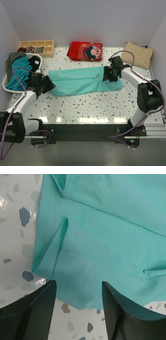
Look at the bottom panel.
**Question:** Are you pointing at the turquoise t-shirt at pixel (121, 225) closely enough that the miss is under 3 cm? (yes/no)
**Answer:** no

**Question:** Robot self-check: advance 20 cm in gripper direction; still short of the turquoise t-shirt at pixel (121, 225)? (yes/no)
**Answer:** no

